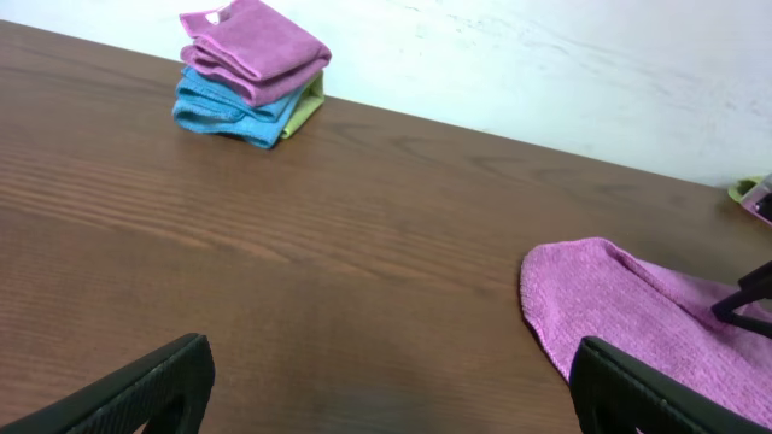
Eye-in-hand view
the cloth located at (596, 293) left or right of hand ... Right
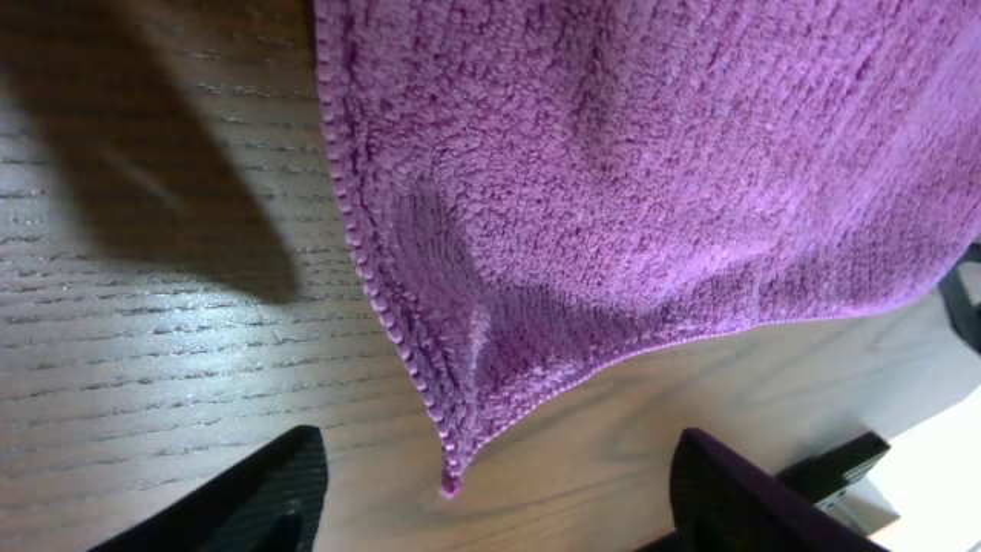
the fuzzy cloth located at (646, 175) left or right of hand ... Right
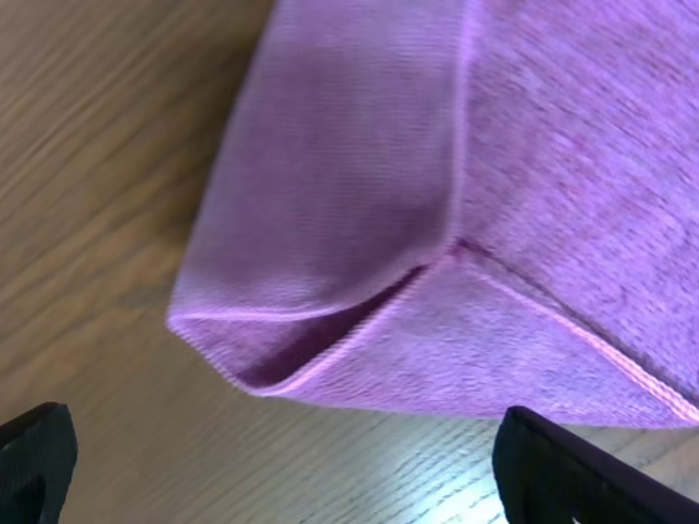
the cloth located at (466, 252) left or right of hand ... Right
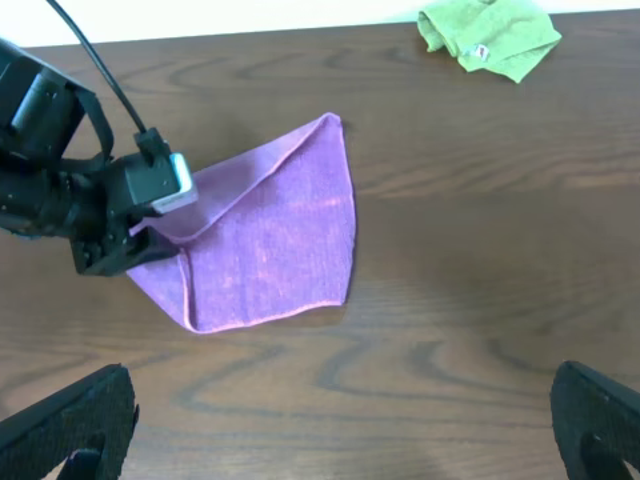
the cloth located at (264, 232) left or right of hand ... Left
